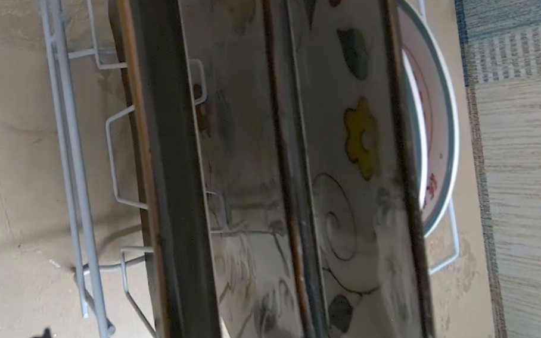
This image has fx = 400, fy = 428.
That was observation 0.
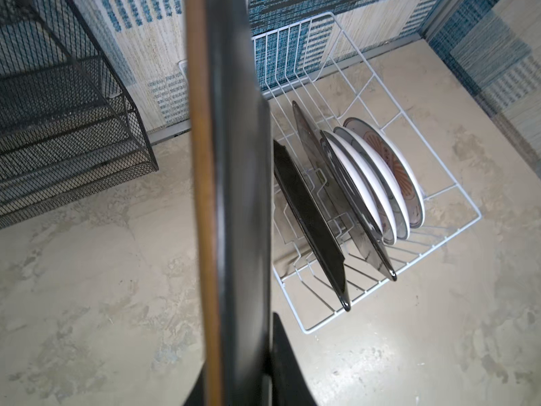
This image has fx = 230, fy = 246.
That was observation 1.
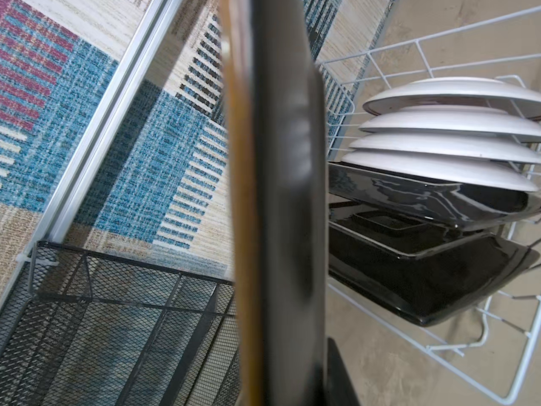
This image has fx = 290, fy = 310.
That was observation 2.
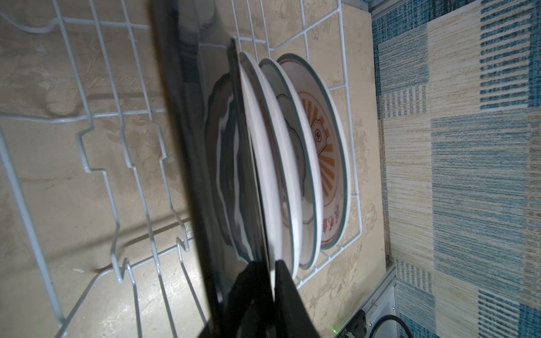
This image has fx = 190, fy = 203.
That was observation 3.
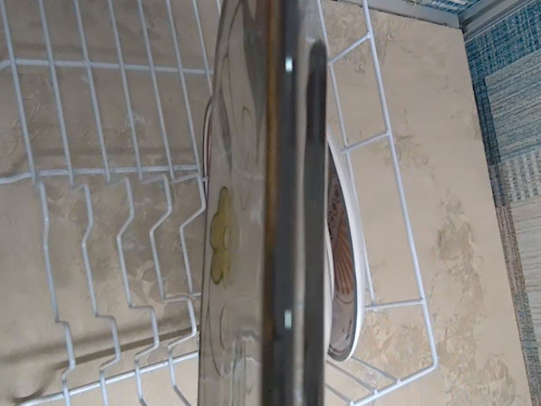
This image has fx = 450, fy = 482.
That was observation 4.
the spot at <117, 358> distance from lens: 0.352 m.
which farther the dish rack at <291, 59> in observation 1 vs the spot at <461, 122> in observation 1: The spot at <461, 122> in observation 1.
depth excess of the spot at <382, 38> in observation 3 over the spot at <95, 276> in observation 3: 0.329 m.
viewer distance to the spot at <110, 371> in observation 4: 0.352 m.
